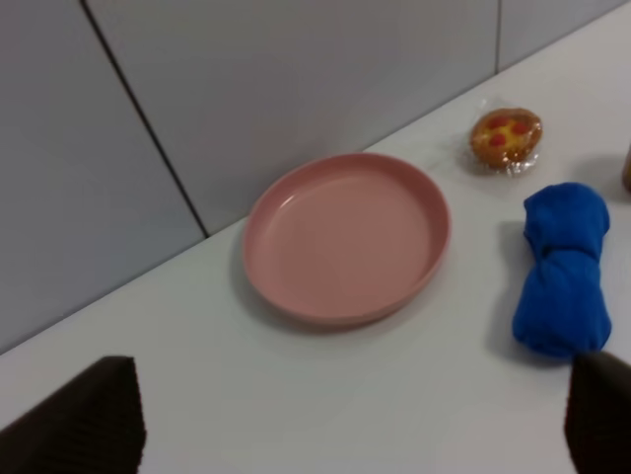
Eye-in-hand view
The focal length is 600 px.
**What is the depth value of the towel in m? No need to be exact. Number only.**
0.45

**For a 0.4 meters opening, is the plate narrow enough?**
yes

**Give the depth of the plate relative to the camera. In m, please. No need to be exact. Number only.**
0.57

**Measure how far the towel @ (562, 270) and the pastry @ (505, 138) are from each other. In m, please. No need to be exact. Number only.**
0.19

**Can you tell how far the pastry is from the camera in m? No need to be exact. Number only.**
0.60

